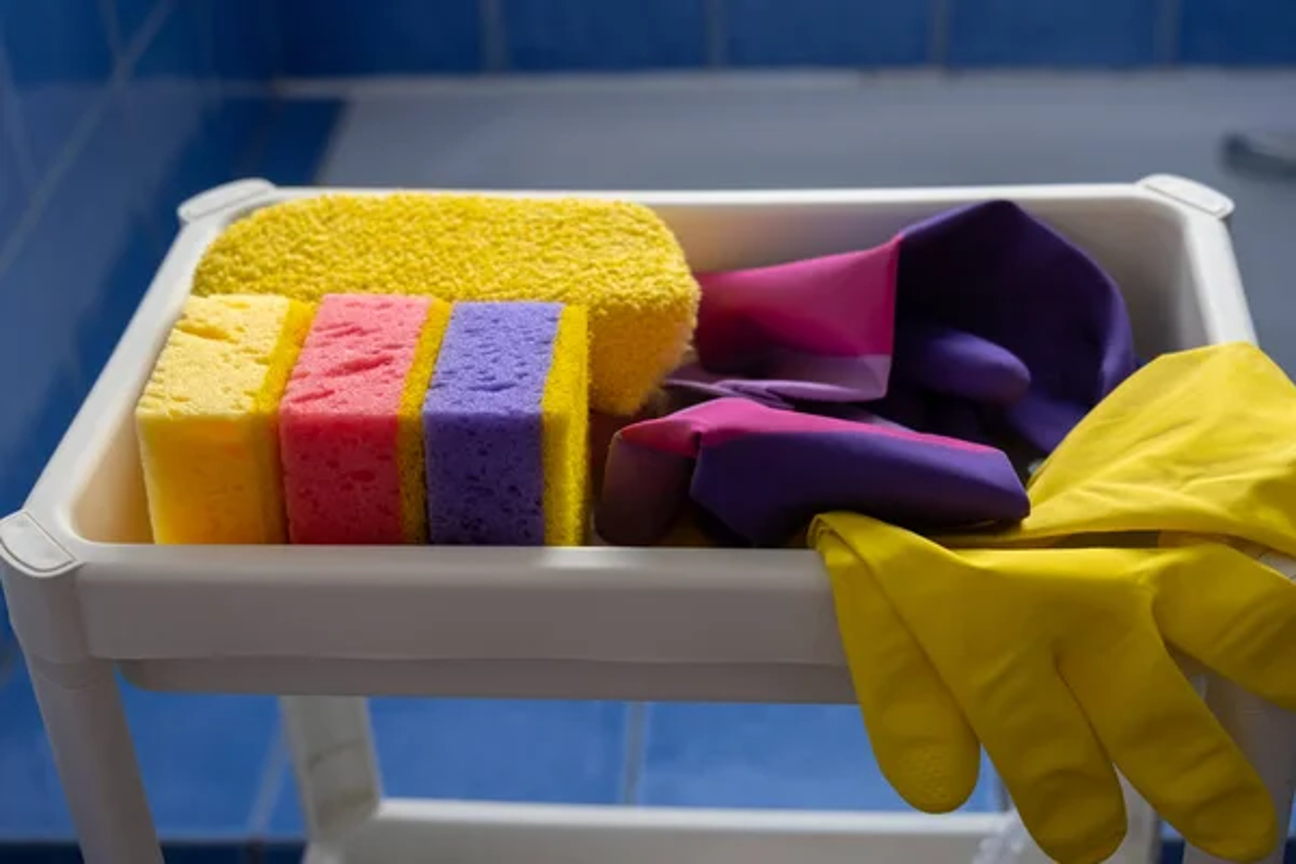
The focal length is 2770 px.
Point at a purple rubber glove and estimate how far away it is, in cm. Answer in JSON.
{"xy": [942, 340], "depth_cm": 83.9}
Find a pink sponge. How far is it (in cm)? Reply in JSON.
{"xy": [359, 422], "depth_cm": 73.5}
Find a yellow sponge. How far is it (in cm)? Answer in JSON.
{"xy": [480, 266], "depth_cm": 81.7}
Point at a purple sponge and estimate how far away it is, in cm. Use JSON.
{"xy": [489, 424], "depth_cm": 73.2}
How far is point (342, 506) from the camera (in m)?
0.749
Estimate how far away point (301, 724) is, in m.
0.996
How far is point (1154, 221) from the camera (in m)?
0.875
